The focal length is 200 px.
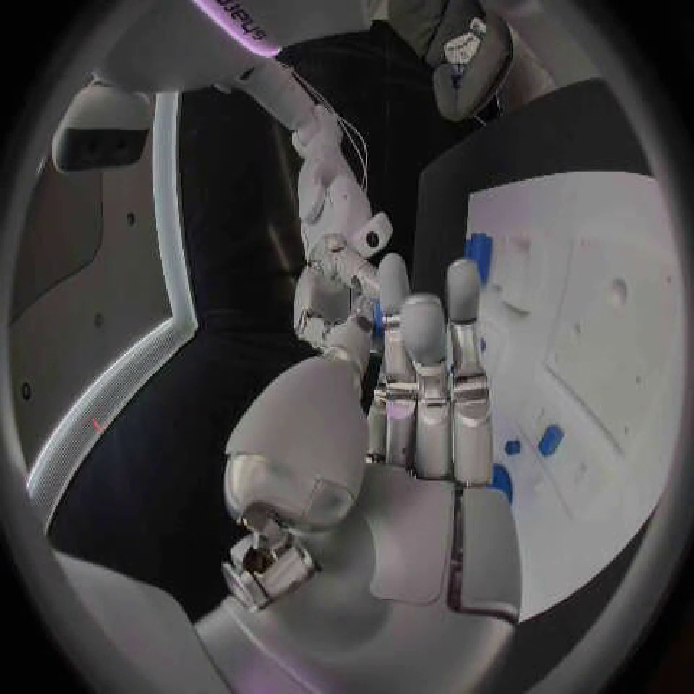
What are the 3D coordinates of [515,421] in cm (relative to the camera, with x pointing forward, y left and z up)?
(18.0, -20.3, -7.3)

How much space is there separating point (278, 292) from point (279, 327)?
26.2cm

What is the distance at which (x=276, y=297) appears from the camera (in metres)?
1.376

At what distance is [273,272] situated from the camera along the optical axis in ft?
4.153

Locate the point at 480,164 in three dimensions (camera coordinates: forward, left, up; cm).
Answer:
(22.2, -21.6, 24.3)

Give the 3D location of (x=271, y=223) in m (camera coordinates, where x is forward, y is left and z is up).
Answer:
(1.066, 0.493, 0.620)

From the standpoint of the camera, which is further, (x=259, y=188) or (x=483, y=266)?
(x=259, y=188)

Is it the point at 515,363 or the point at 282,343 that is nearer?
the point at 515,363

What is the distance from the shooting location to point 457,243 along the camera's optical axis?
13.39 inches

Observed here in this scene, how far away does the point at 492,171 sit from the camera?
0.653ft

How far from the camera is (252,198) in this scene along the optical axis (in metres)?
0.974

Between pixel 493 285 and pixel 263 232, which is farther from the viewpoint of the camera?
pixel 263 232

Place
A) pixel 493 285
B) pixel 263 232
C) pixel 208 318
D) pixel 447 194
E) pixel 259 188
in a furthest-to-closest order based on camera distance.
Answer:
pixel 208 318 > pixel 263 232 > pixel 259 188 > pixel 447 194 > pixel 493 285

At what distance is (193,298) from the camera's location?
1303mm

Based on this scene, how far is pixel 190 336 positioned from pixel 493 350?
80.11 inches

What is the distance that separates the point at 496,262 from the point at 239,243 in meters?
1.412

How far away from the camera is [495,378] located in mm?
227

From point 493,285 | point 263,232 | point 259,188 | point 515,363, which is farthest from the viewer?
point 263,232

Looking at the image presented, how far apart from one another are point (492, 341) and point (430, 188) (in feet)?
1.390

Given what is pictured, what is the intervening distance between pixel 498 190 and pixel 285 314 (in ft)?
4.757

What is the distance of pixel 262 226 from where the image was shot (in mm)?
1081

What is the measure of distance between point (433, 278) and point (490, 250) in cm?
25.9

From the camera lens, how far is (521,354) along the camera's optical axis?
0.179 meters
